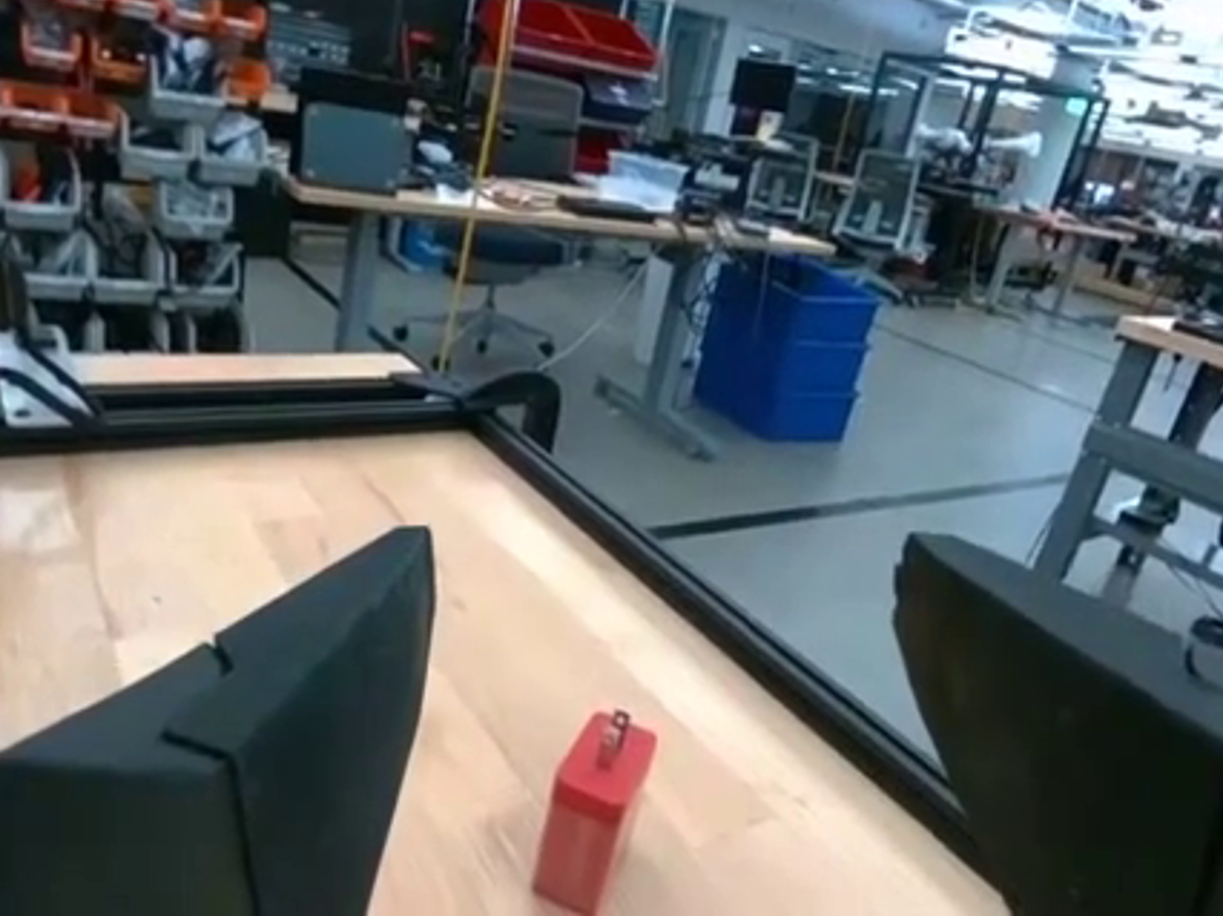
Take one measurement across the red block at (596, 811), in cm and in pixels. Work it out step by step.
True span: about 3.0 cm
Edges: (552, 798), (632, 822)
Apparent span = sqrt((632 - 552)^2 + (822 - 798)^2) = 84 px
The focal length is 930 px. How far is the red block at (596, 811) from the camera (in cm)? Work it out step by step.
Distance from the camera = focal length * true span / apparent span = 930 * 3.0 / 84 = 33.2 cm
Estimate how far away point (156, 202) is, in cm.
213.9
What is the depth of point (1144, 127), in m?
5.195
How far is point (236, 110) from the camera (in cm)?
221.7
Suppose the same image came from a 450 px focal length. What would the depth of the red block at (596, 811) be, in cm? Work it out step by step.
Distance from the camera = focal length * true span / apparent span = 450 * 3.0 / 84 = 16.1 cm
